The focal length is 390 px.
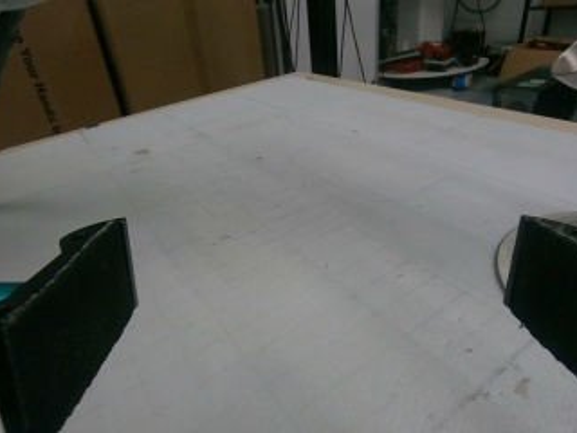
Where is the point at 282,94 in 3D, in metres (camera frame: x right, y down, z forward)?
(-0.011, -0.204, 0.657)

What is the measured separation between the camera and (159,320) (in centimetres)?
22.2

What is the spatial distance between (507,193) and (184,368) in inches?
10.08

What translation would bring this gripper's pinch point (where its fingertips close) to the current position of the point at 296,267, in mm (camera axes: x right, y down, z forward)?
(0, 24, 136)

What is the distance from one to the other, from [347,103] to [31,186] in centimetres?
41.3

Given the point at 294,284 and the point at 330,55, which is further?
the point at 330,55

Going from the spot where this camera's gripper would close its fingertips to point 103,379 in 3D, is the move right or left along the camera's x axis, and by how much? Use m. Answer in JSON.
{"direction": "left", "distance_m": 0.097}

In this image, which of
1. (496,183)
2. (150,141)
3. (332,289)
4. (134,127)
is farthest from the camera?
(134,127)

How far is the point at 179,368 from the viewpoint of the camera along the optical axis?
191 millimetres

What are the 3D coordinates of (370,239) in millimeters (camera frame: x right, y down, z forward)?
(55, 15, 267)

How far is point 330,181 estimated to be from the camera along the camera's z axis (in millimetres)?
349

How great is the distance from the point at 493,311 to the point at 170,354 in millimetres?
166

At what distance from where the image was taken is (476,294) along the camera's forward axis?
21.1cm

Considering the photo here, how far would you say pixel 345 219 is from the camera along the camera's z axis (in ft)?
0.95

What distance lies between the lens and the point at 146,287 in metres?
0.25

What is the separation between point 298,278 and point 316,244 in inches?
1.45

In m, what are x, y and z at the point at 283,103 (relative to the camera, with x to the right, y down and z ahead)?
(-0.007, -0.173, 0.601)

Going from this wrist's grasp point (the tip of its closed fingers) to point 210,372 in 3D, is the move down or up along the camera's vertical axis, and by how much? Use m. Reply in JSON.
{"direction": "down", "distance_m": 0.067}

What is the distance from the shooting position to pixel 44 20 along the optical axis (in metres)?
1.33

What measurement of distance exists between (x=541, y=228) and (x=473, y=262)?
0.16 meters

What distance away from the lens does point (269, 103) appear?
2.006 feet

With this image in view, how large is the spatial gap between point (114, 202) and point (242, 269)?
0.18 meters

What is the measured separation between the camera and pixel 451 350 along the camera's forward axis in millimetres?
182

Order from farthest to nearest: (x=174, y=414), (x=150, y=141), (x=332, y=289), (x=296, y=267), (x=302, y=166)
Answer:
(x=150, y=141), (x=302, y=166), (x=296, y=267), (x=332, y=289), (x=174, y=414)

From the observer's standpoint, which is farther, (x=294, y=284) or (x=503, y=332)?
(x=294, y=284)

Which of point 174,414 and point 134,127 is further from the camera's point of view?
point 134,127

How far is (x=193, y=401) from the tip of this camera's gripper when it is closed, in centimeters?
10.8
